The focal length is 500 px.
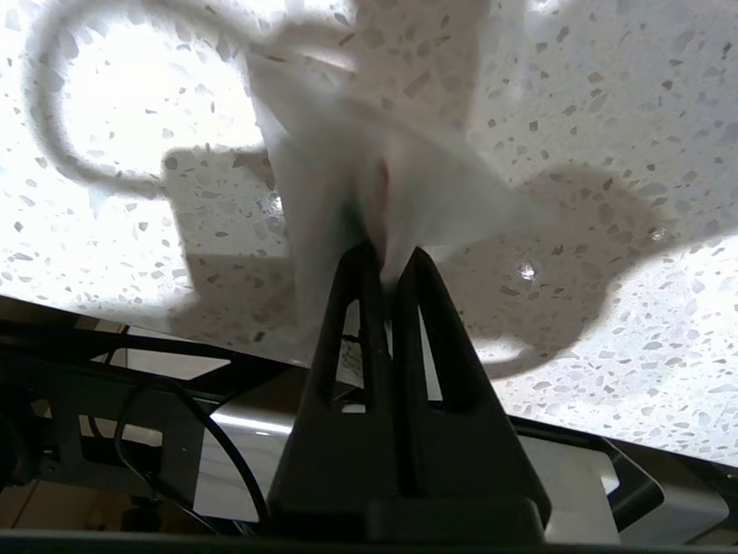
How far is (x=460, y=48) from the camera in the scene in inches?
4.37

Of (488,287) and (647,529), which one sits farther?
(647,529)

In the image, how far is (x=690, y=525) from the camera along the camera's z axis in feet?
1.155

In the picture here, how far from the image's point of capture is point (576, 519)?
31.0cm

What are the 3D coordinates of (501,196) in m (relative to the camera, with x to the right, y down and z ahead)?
(0.034, -0.021, 0.133)

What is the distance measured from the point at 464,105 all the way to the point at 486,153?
0.55 inches

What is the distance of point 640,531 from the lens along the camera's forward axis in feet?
1.154

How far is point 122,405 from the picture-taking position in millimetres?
281

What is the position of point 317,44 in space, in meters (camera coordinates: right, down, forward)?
(-0.011, -0.051, 0.109)

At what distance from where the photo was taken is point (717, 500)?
0.345 metres

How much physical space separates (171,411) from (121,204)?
0.611 feet

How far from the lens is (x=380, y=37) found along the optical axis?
0.358ft

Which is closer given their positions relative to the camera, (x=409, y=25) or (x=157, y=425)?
(x=409, y=25)

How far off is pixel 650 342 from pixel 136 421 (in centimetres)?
26.8

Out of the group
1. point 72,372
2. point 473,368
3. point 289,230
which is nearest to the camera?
point 473,368

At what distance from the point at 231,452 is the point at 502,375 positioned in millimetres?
193

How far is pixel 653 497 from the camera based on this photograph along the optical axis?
0.342 m

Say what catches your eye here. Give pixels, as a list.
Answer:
- thin clear wrapped packet (357,165)
